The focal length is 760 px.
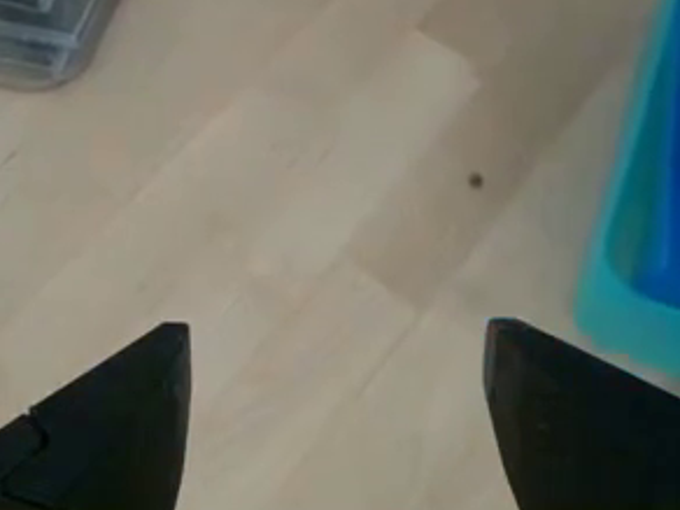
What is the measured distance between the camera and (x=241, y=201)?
366 millimetres

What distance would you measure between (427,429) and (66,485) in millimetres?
279

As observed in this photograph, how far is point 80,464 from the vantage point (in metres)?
0.063

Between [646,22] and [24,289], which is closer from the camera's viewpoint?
[24,289]

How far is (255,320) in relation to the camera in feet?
1.120

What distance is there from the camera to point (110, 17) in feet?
1.343

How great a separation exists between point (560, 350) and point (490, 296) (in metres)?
0.260

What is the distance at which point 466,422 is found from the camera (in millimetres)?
329

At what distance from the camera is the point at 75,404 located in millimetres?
75

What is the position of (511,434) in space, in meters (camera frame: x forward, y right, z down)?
(0.099, 0.021, 0.022)

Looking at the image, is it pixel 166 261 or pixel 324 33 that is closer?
pixel 166 261

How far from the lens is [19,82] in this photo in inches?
15.27

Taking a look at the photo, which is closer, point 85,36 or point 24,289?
point 24,289

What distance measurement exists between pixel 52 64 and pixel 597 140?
28.5 cm

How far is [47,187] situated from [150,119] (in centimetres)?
6.3

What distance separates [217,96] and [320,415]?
17.5 cm

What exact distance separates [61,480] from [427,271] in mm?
303

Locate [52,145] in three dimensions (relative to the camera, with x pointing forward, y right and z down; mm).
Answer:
(373, -149, -57)

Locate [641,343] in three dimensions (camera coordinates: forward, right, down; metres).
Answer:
(0.341, 0.127, 0.037)

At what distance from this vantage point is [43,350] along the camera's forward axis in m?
0.329

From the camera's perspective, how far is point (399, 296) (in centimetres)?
35.1
